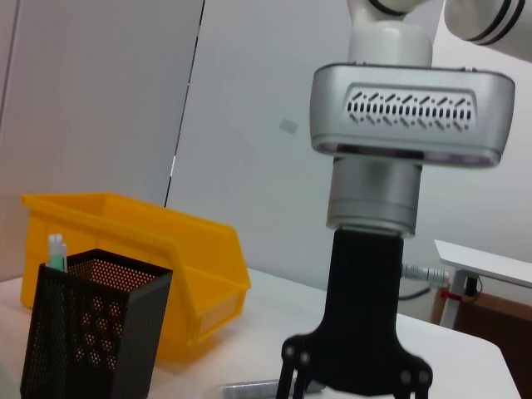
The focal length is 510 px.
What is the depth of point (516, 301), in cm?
271.5
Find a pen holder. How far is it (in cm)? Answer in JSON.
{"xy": [98, 313], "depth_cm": 34.9}
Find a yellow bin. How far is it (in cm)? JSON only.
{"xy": [200, 248], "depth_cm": 59.5}
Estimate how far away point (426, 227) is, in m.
2.740
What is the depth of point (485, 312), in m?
2.359
